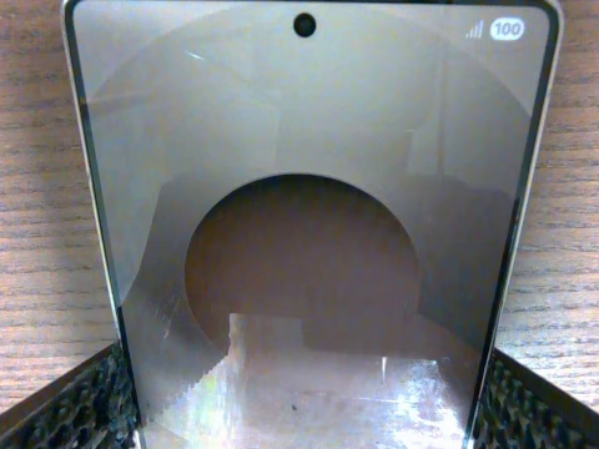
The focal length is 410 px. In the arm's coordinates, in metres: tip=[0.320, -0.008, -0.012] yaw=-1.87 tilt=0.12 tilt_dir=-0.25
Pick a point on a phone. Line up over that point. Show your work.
Phone: at (312, 130)
Going straight down, the gripper lands at: (309, 368)
Offset right in the image ≈ 0.000 m
Offset up in the image ≈ 0.057 m
Image right, in the arm's axes = (cos(yaw), sin(yaw)) = (cos(-1.87), sin(-1.87)) = (-0.295, -0.956)
Image up, in the arm's axes = (-sin(yaw), cos(yaw)) = (0.956, -0.295)
Move = offset right · image right + offset up · image up = 0.000 · (-0.295, -0.956) + 0.057 · (0.956, -0.295) = (0.054, -0.017) m
New position = tip + move = (0.320, -0.008) + (0.054, -0.017) = (0.374, -0.025) m
Length of the move = √(0.054² + (-0.017)²) = 0.057 m
Lined up before moving (within 0.02 m)? 0.057 ≥ 0.02, so no
